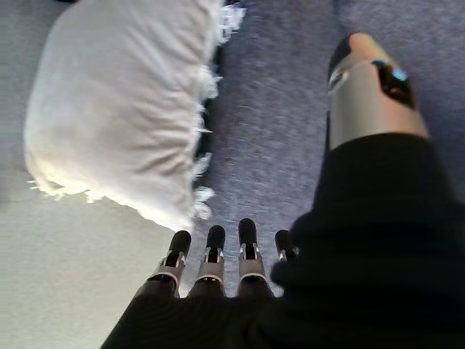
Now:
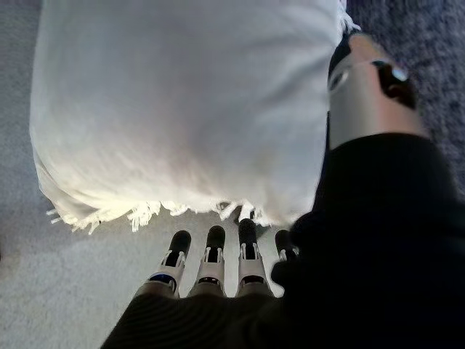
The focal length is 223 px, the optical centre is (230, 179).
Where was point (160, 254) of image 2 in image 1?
[105, 221]
